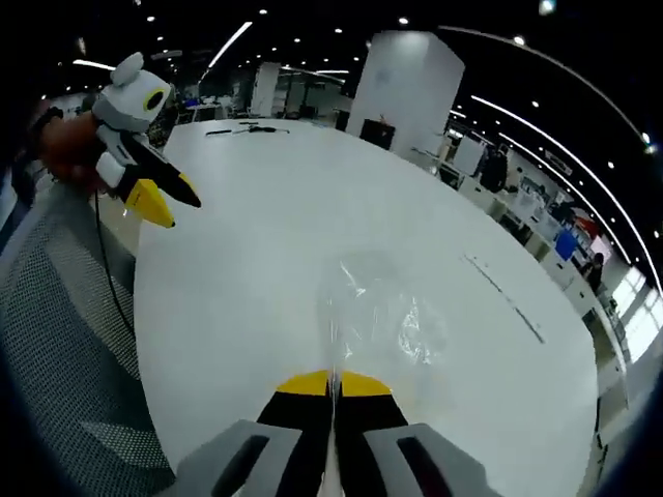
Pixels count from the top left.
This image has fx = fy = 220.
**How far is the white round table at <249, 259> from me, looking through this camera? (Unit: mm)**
Roughly 274 millimetres.

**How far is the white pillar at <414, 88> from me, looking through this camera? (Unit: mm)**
Roughly 1739 millimetres.

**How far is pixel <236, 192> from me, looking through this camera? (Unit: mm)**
Roughly 397 millimetres.

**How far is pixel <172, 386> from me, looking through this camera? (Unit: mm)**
Roughly 132 millimetres.

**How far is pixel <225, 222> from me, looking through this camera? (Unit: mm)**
Roughly 317 millimetres.

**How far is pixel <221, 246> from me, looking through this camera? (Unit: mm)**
Roughly 276 millimetres.

